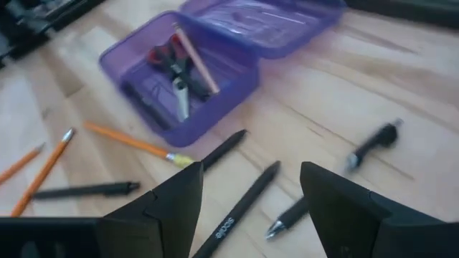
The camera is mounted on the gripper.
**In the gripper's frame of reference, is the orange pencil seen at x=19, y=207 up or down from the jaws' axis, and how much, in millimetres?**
Down by 116 mm.

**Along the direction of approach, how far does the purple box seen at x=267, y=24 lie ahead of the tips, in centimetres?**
27 cm.

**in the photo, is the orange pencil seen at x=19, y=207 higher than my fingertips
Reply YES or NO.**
NO.

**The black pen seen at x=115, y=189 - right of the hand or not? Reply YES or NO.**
NO.

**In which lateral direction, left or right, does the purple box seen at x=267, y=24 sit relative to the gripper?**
Right.

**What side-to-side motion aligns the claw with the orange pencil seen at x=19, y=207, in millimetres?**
Left by 249 mm.

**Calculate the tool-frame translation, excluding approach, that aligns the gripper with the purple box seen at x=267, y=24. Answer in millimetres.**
Right by 40 mm, up by 82 mm.

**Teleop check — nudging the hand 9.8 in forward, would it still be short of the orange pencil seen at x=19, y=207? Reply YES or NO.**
NO.

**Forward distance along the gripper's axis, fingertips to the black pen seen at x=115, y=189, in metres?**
0.10 m.

